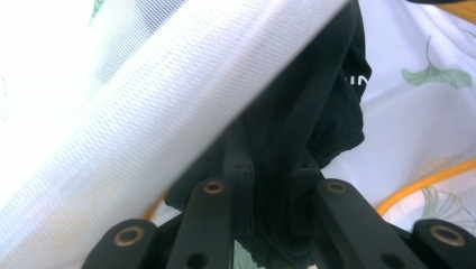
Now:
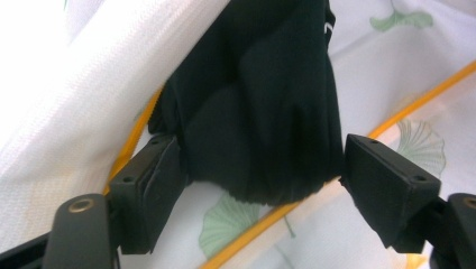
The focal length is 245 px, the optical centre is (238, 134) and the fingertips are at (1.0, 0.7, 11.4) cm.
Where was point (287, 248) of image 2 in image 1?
out of view
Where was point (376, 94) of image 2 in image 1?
[403, 153]
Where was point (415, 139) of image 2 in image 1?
[442, 212]
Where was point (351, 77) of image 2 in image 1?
[379, 131]
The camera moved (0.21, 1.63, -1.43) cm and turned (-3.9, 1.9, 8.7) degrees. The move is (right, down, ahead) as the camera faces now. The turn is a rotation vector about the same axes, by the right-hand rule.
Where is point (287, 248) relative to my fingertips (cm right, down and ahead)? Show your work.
Match in image 1: out of view, so can't triangulate
Depth: about 14.5 cm
Right of the camera = (x - centre x) * depth / focal length = (287 - 238) * 14.5 / 245 = 2.9 cm
Down from the camera = (y - centre y) * depth / focal length = (248 - 134) * 14.5 / 245 = 6.7 cm
Offset = (right, down, depth) - fingertips = (2.9, 6.7, 14.5) - (1.0, 0.7, 11.4) = (1.9, 6.0, 3.1) cm
If I closed now, would that point be between the fingertips? no
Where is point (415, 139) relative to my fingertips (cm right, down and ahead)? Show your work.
Match in image 1: (442, 212)
Lens distortion: small
With the camera's turn undone = (442, 212) rotated by (3.9, -1.9, -8.7) degrees = (434, 163)
Disparity in y = 163 - 139 = 24 px
Pixels from centre = 163 - 134 = 29 px
Depth = (focal length * move down - pixels from centre * move ahead) / disparity = (245 * 1.63 - 29 * (-1.43)) / 24 = (399.35 - (-41.47)) / 24 = 440.82 / 24 = 18.4 cm
Right of the camera: about 13.5 cm
Down from the camera: about 0.4 cm
Offset = (right, down, depth) - fingertips = (13.5, 0.4, 18.4) - (1.0, 0.7, 11.4) = (12.5, -0.3, 7.0) cm
If I closed now, would that point be between the fingertips? no
